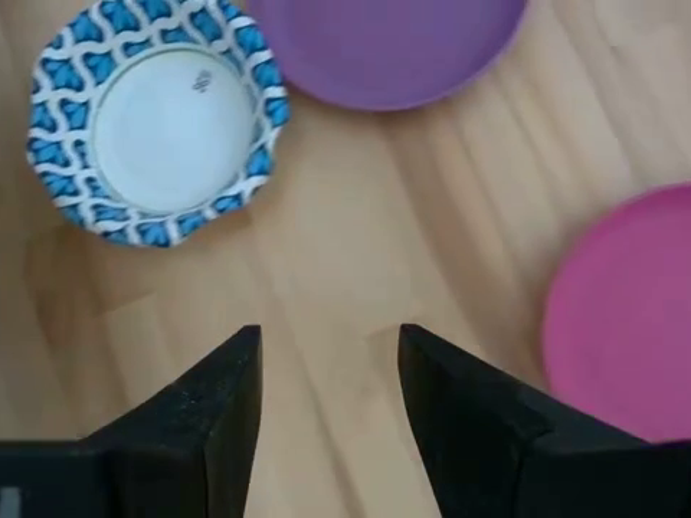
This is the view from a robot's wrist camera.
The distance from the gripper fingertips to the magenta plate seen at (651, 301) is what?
29.5 cm
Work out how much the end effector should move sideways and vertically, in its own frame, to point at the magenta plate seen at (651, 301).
22.3 cm right and 7.5 cm down
